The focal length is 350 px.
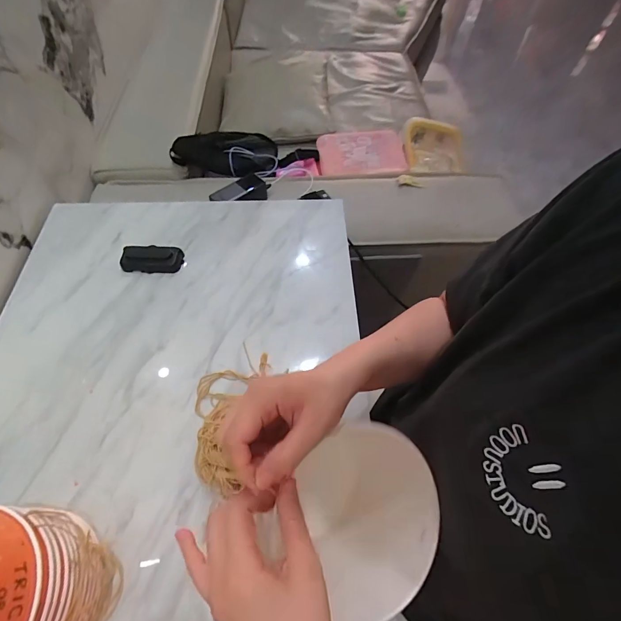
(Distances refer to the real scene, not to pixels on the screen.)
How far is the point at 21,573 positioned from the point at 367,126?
54.05 inches

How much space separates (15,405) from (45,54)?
28.58 inches

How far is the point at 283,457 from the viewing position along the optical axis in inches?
10.49

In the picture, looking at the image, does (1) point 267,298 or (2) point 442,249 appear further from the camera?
(2) point 442,249

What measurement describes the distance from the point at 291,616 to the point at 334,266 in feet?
1.668

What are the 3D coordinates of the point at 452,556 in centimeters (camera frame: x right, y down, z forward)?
(12.5, 21.6, 31.0)

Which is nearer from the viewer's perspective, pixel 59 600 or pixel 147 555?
pixel 59 600

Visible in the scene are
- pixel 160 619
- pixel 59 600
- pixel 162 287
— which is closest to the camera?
pixel 59 600

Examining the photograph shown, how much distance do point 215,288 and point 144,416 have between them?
0.235 meters

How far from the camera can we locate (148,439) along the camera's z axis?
1.596 feet

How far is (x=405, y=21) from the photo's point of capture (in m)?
1.662

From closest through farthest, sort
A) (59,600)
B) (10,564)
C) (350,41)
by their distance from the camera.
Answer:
(10,564) → (59,600) → (350,41)

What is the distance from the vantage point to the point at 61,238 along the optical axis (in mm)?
656

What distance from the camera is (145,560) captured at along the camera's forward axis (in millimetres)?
410

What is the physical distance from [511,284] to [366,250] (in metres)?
0.504

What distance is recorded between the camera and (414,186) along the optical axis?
0.856m

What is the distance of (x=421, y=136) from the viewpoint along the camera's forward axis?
1.101 m

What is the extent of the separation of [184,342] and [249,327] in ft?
0.348

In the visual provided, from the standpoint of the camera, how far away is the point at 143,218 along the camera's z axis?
0.679 meters

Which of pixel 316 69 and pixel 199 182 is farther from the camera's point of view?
pixel 316 69

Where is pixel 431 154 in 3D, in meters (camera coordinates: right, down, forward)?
(0.384, -0.497, 1.110)

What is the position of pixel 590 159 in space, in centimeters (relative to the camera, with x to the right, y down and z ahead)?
(128.8, -70.1, 162.7)

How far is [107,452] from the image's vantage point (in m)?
0.474
